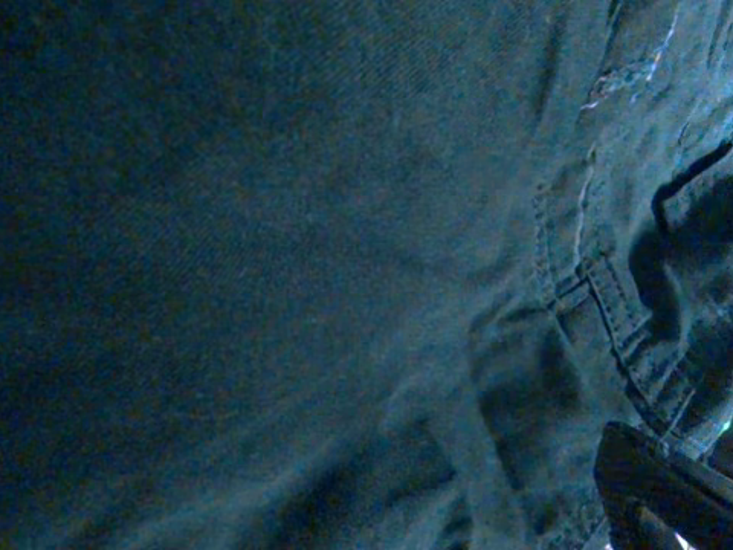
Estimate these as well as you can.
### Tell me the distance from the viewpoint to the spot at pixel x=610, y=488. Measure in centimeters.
Estimated at 9.2cm.

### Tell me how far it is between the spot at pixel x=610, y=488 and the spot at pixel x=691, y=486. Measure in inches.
Around 0.9in, point to point.

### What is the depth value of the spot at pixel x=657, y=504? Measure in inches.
Somewhere near 3.1in.

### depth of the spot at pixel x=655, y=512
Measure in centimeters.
7.9cm from the camera.

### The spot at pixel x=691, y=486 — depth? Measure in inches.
Close to 2.8in.

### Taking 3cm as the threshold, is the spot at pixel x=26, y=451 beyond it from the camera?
Yes.

